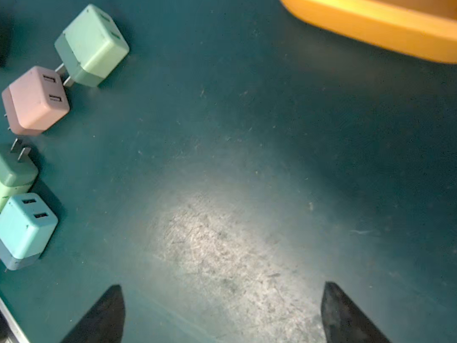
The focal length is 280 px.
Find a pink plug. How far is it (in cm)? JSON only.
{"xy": [35, 101], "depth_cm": 23.7}
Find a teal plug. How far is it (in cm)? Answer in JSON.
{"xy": [24, 228], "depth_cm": 23.4}
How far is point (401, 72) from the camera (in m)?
0.17
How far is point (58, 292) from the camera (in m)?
0.25
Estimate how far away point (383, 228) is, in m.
0.17
